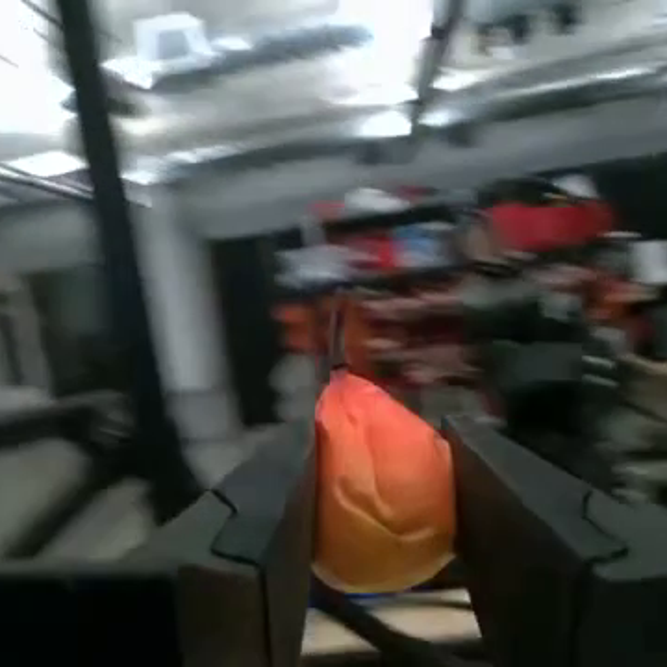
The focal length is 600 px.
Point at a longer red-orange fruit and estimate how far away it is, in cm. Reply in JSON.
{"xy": [386, 478], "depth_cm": 9.6}
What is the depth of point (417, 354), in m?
2.315
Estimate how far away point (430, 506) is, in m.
0.094
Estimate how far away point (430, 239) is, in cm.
222.5
